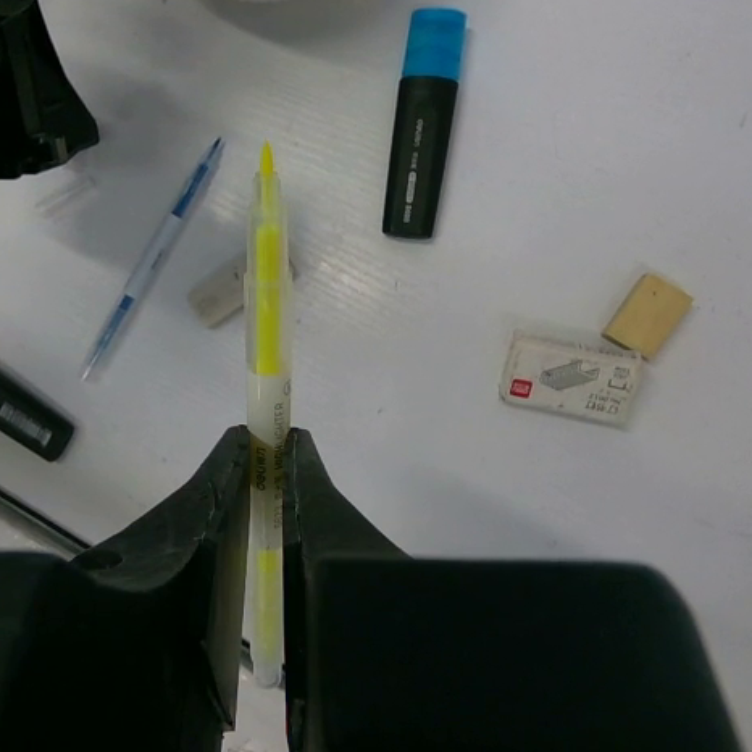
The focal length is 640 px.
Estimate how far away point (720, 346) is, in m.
0.28
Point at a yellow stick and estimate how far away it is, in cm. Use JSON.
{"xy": [267, 288], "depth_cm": 12.9}
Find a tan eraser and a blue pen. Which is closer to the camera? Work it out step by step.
Tan eraser: pixel (649, 317), depth ≈ 27.2 cm
Blue pen: pixel (152, 262), depth ≈ 33.2 cm
Compare the depths: 27.2 < 33.2
Closer: tan eraser
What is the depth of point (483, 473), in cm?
29.9
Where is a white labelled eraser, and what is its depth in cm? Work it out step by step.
Pixel: (573, 375)
Edges: (506, 364), (635, 391)
Size in the image = sqrt((635 - 506)^2 + (391 - 364)^2) = 132 px
Actual size ≈ 5.4 cm
Distance from the camera = focal length * actual size / size in the image = 640 * 5.4 / 132 = 26.2 cm
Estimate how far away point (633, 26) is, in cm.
28.5
